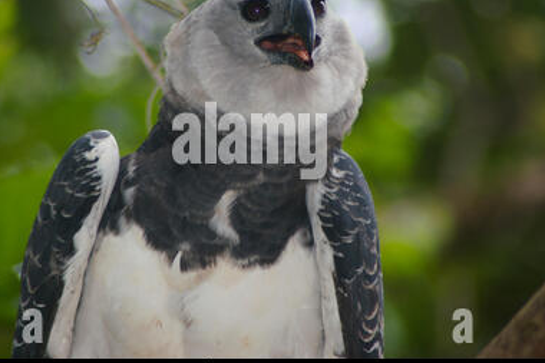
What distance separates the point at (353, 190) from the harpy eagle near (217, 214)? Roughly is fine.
Approx. 0.12 meters
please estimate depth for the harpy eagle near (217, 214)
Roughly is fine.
Approx. 0.83 meters
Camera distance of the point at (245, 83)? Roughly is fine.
Approx. 0.83 meters
